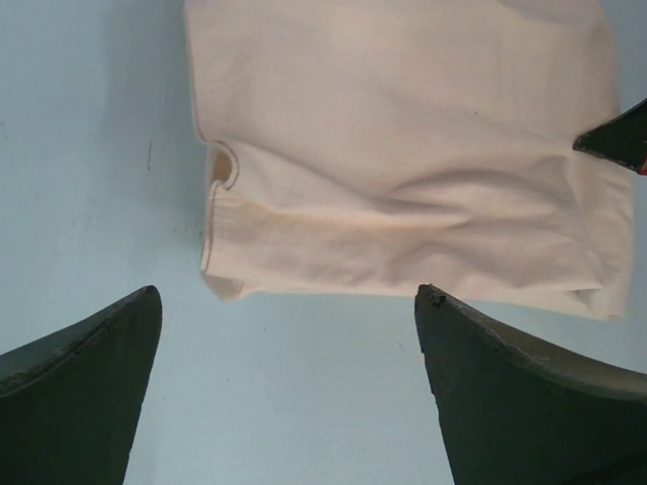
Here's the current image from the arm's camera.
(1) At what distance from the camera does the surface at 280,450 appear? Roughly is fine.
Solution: roughly 0.36 m
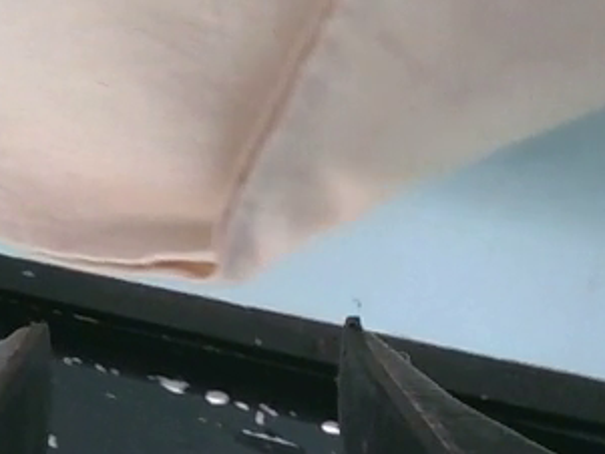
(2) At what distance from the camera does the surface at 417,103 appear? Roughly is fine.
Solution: roughly 0.19 m
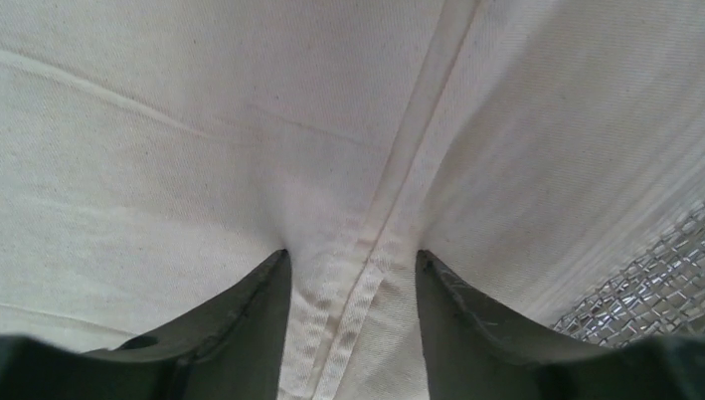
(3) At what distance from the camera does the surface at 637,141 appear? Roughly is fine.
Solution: roughly 0.12 m
